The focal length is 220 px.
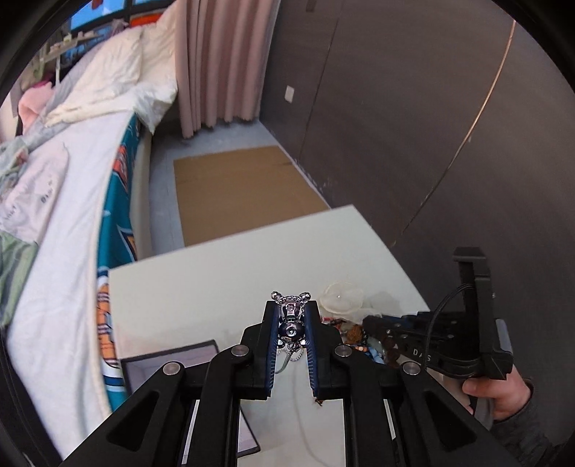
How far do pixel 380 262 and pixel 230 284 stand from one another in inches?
9.37

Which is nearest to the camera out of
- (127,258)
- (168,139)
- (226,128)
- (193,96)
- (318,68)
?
(127,258)

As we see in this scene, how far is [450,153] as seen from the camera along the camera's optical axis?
19.41 inches

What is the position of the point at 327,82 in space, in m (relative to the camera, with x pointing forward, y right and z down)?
(0.871, 0.185, -0.718)

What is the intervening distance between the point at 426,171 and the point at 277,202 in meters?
0.68

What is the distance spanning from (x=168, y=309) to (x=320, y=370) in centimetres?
24.3

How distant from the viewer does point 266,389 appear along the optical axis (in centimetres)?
6.2

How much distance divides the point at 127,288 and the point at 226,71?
1.48 meters

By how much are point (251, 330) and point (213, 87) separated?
61.30 inches

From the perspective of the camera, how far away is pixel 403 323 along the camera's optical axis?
8.03 inches

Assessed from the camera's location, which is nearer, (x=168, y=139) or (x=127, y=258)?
(x=127, y=258)

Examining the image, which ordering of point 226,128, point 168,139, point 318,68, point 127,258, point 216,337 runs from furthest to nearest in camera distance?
point 226,128, point 168,139, point 318,68, point 127,258, point 216,337

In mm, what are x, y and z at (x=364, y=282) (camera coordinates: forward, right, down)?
(319, 116, 73)

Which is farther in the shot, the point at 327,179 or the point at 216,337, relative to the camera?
the point at 327,179

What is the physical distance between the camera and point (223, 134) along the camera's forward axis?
1446mm

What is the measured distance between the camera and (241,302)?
270 mm

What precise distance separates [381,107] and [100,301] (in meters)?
0.93

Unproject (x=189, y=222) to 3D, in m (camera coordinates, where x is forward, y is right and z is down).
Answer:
(0.908, -0.426, -0.054)

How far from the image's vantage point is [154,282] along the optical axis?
260mm

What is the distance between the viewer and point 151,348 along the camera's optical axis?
205 millimetres

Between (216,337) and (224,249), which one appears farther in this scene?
(224,249)

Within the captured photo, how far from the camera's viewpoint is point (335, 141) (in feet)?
3.14

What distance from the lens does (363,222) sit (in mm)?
400
